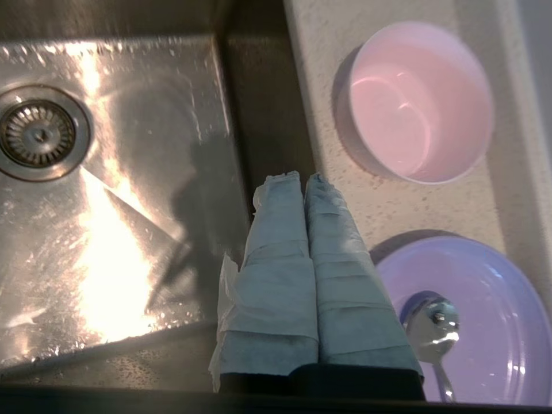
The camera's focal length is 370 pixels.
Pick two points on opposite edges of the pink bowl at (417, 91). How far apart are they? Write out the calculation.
Physical size: about 12.4 cm
Endpoints: (398, 23), (443, 182)
Apparent size = sqrt((443 - 398)^2 + (182 - 23)^2) = 165 px
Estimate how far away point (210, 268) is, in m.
0.477
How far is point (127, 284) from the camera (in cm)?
45.1
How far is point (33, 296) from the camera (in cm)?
42.5
